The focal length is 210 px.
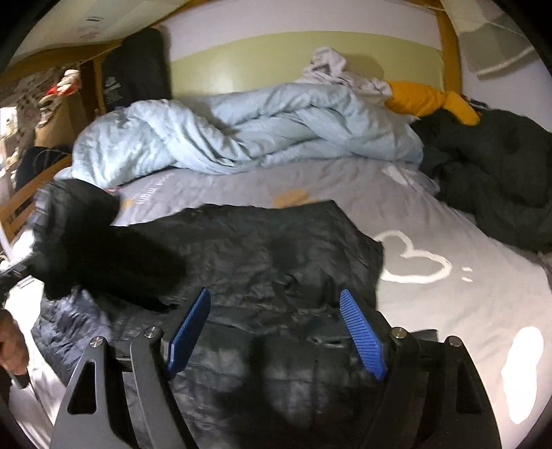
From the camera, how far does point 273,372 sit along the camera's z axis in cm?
13.0

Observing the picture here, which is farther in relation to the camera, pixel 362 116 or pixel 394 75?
pixel 394 75

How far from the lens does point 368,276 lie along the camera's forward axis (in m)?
0.197

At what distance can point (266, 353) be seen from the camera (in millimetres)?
145

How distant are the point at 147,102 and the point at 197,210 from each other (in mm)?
674

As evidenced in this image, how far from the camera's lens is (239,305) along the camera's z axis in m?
0.219

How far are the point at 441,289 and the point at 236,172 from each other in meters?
0.590

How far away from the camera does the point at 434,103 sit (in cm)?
56.4

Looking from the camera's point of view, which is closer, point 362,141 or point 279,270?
point 279,270

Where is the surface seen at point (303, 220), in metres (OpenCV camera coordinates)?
(0.034, -0.015, 0.256)

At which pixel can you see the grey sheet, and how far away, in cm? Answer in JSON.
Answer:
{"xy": [430, 214], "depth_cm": 34.8}

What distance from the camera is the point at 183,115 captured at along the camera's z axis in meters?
0.598

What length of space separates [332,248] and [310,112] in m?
0.539

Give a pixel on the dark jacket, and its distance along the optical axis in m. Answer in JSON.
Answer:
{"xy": [263, 248], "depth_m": 0.258}

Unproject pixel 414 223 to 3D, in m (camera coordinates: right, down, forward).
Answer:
(0.260, -0.017, 0.334)

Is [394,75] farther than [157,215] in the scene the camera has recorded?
Yes

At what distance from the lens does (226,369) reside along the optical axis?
0.135 m

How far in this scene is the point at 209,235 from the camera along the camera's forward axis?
30.6cm

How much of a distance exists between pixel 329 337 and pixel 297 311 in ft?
0.198
